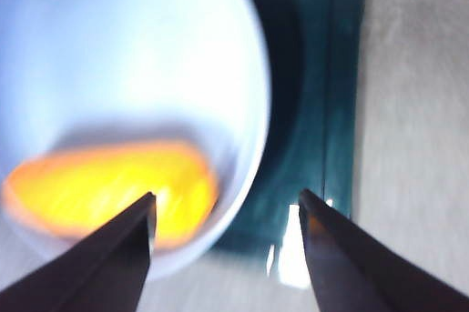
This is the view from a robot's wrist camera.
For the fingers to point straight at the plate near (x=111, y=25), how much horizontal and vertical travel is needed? 2.7 inches left and 1.1 inches up
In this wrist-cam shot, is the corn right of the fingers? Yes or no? no
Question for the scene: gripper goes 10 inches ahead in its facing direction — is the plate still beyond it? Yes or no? no
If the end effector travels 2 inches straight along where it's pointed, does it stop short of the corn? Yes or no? yes
